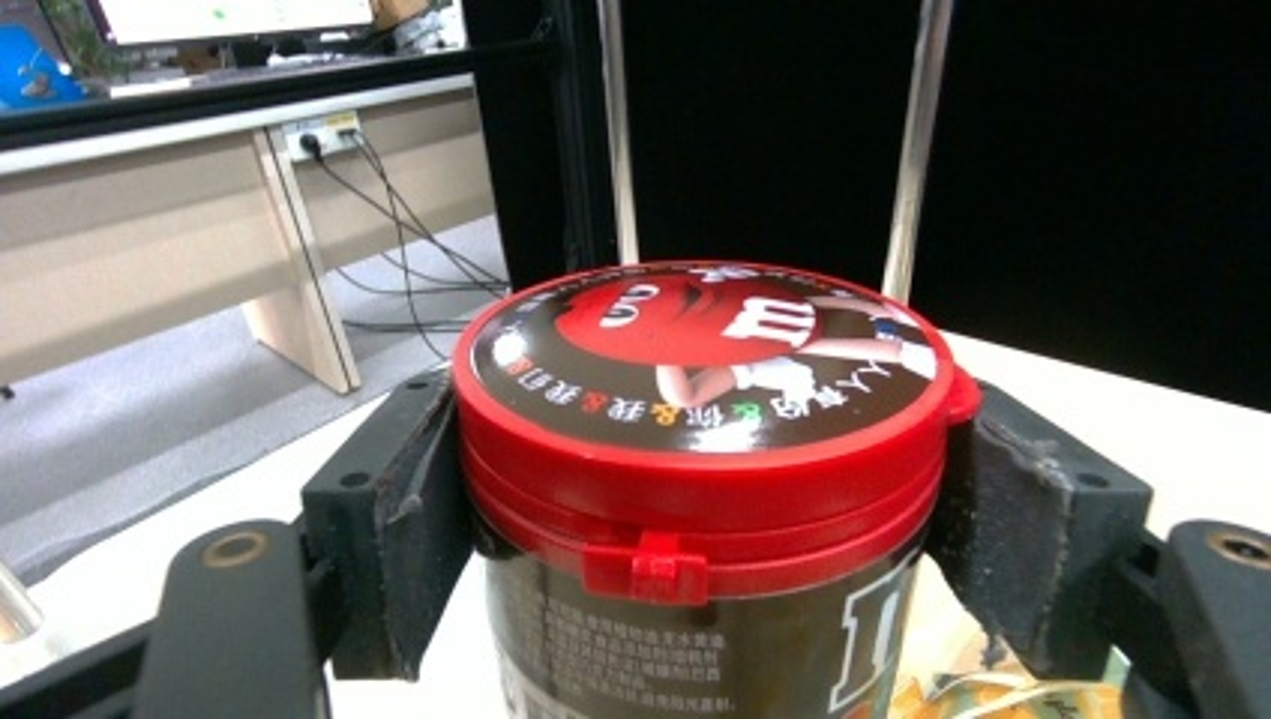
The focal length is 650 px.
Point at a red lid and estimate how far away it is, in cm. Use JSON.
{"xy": [711, 405], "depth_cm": 7.2}
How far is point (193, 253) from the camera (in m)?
1.259
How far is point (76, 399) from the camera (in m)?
1.655
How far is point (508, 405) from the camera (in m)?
0.074
